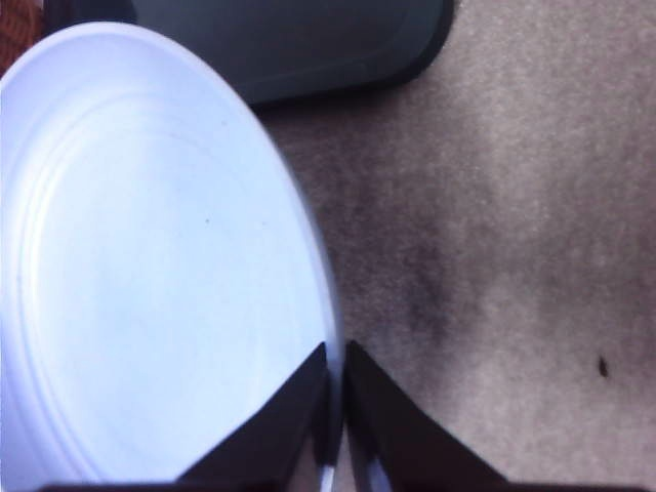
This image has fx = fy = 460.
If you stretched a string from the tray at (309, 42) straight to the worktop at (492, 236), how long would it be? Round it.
11 cm
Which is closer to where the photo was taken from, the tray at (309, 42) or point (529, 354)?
point (529, 354)
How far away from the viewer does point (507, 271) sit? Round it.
15 cm
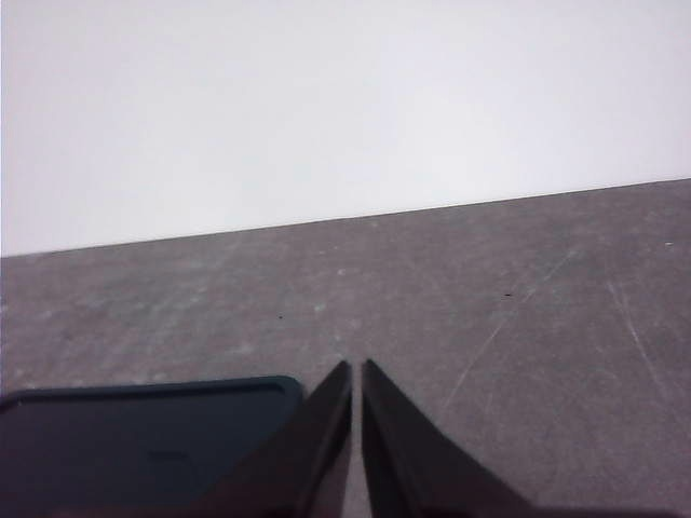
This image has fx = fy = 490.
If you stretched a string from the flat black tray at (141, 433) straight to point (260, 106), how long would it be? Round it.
48 cm
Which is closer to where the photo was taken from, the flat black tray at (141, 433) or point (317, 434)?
point (317, 434)
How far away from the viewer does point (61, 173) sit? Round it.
74 cm
